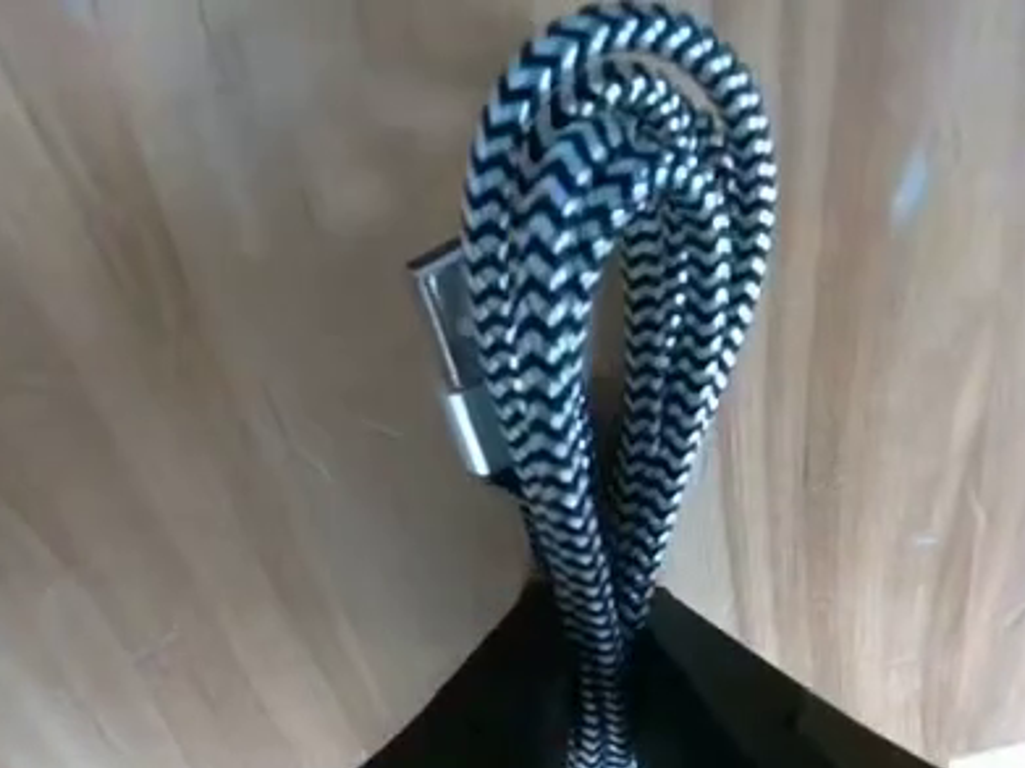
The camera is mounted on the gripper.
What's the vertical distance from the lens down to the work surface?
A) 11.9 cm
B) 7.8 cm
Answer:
B
